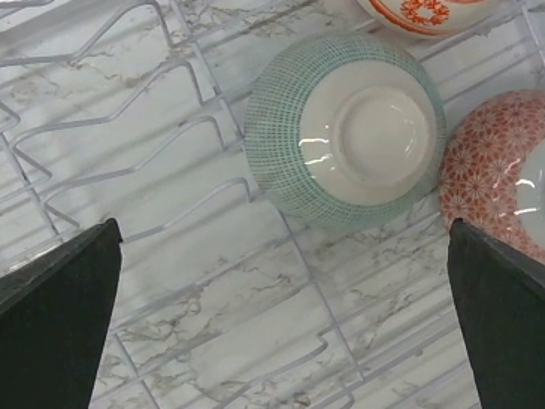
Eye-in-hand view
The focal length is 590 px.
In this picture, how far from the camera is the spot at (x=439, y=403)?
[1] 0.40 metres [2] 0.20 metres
1
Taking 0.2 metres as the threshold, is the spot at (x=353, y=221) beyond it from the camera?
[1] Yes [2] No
1
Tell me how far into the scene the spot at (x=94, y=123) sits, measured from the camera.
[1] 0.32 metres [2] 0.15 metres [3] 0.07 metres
1
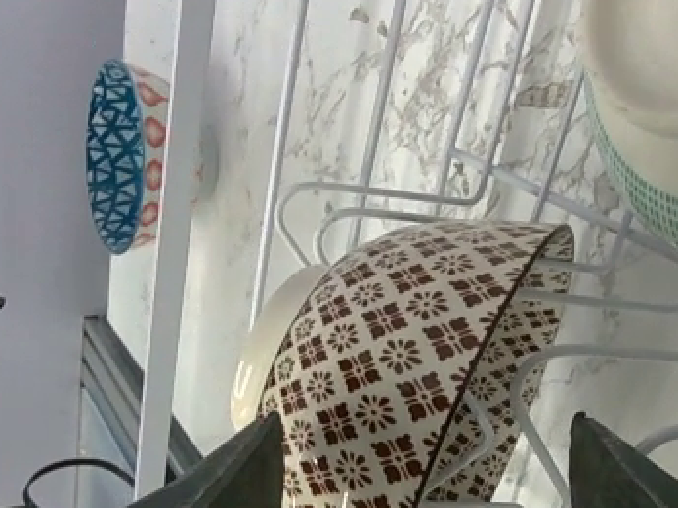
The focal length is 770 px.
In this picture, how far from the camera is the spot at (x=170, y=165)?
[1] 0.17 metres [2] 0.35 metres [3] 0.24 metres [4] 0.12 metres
3
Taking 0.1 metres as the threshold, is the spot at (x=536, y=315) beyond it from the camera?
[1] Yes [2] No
1
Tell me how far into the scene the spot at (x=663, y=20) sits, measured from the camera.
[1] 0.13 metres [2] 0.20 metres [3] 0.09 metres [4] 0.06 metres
1
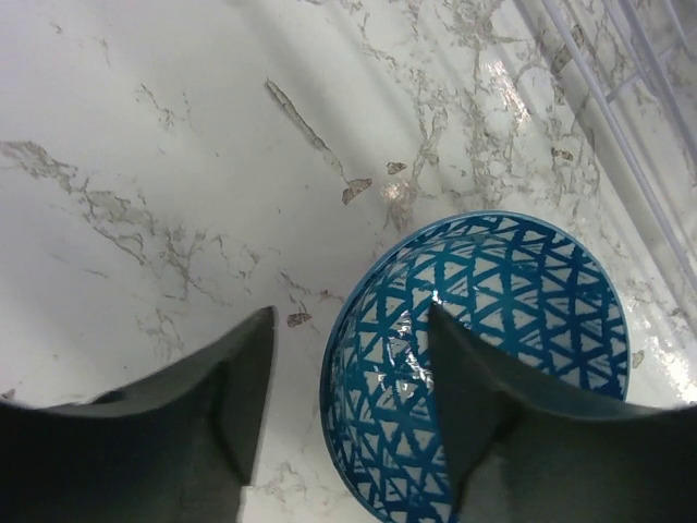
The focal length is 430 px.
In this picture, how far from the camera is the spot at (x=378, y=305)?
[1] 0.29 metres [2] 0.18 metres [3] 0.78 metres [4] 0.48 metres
2
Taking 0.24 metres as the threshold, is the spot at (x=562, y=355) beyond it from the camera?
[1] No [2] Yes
1
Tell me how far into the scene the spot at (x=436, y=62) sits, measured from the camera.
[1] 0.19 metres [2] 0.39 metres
1
